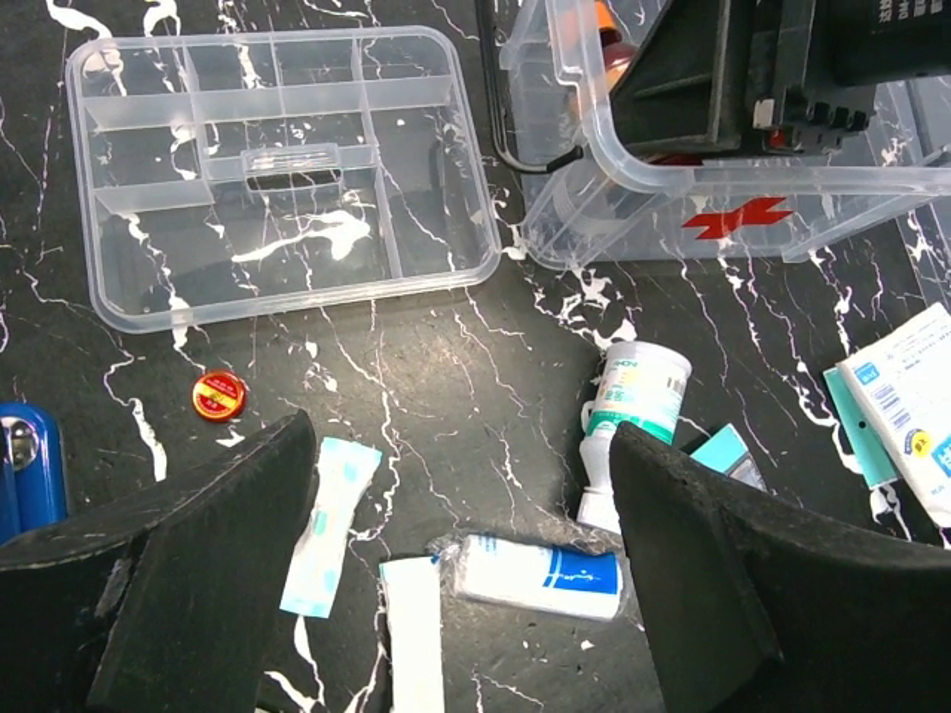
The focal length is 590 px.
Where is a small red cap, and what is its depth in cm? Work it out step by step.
Pixel: (219, 394)
Endpoints: (192, 395), (245, 395)
Size in pixels = 245 - 192 = 53 px
Actual size ≈ 2.6 cm
Distance = focal length · actual size / size in pixels = 590 · 2.6 / 53 = 28.9 cm
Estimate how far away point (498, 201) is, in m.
0.350
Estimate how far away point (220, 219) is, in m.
0.316
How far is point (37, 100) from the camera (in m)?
0.309
